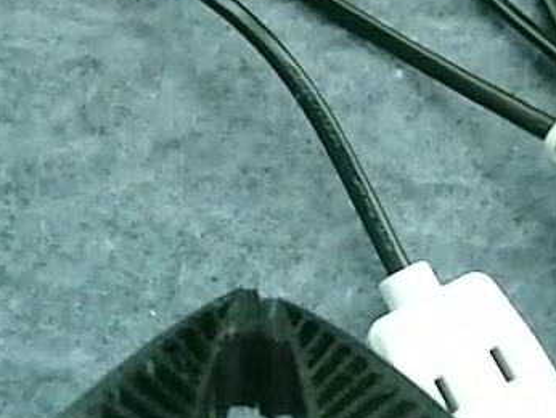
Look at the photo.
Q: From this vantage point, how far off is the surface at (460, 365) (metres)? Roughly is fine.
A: The depth is 0.14 m.
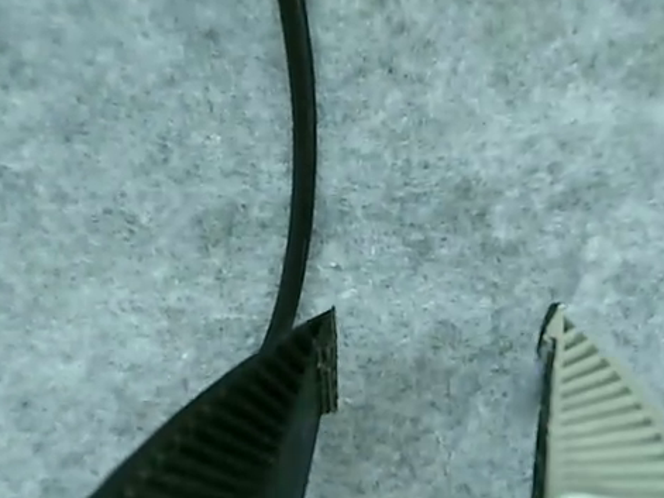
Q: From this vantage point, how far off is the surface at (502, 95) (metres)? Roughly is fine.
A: The depth is 0.12 m.
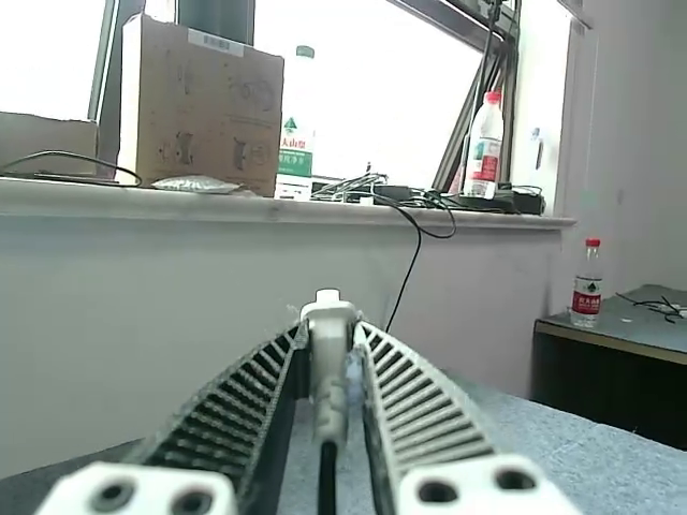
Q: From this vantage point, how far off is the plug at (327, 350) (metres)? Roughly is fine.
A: The depth is 0.13 m.
